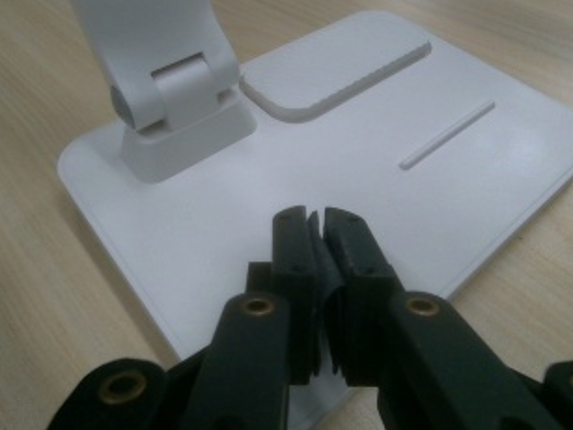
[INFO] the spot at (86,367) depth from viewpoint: 4.4 inches
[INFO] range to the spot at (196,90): 4.9 inches
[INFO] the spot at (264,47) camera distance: 8.6 inches
